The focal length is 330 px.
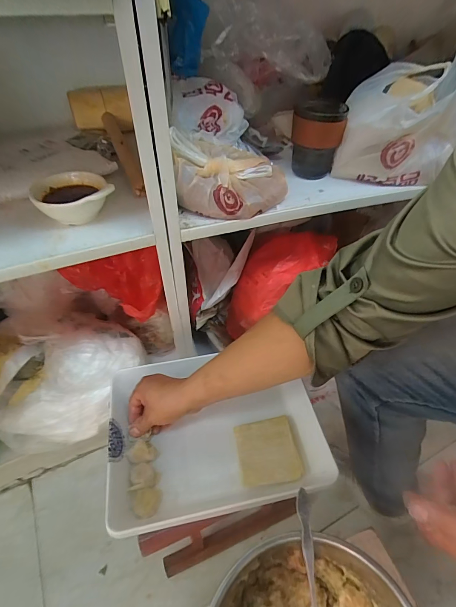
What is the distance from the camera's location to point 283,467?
1.598 ft

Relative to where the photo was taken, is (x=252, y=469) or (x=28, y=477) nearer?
(x=252, y=469)

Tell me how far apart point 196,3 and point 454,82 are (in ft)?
1.324

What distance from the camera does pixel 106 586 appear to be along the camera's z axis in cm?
60.7

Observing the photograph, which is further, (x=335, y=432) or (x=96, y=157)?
(x=335, y=432)

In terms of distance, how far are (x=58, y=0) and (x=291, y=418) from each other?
558 millimetres

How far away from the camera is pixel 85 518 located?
69.1cm

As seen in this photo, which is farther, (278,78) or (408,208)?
(278,78)

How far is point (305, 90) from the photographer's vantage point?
2.190 ft

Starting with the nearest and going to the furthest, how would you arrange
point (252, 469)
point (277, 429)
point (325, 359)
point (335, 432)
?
point (325, 359) < point (252, 469) < point (277, 429) < point (335, 432)

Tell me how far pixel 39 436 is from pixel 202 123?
2.093ft

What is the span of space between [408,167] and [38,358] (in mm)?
758

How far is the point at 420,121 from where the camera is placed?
1.623 ft

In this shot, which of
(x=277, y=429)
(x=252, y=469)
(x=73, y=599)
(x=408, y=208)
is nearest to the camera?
(x=408, y=208)

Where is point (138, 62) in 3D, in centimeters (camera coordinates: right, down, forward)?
(-8.8, -23.6, 33.9)

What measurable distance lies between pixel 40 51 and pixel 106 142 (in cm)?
16.6

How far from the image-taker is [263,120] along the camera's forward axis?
721 millimetres

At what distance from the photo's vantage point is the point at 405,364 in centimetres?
41.7

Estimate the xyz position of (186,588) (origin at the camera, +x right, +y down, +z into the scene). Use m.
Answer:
(-0.078, 0.545, 0.602)

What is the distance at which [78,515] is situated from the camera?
695 millimetres

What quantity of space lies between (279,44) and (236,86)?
0.286 ft

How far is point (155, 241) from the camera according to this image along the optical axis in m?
0.478

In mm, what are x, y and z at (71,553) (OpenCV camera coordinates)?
(-313, 503, 643)
